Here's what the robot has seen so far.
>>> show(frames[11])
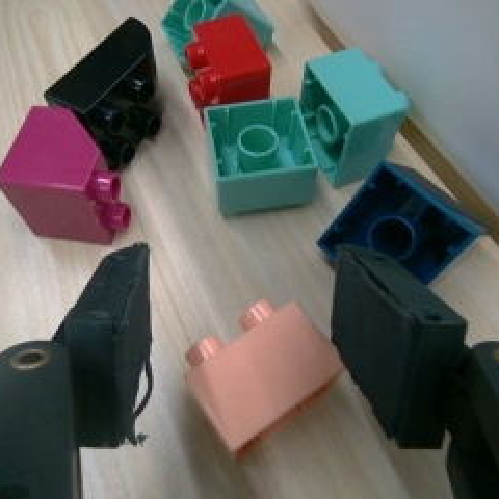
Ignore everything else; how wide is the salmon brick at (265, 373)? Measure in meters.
0.019

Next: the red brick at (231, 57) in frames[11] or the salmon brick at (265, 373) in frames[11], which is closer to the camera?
salmon brick

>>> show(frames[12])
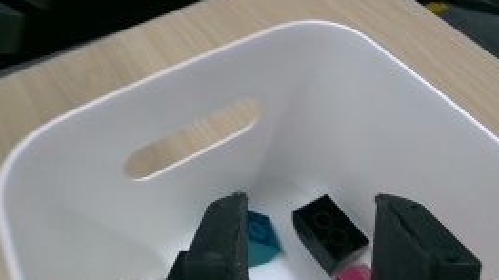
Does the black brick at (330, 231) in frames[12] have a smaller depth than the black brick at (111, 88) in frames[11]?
no

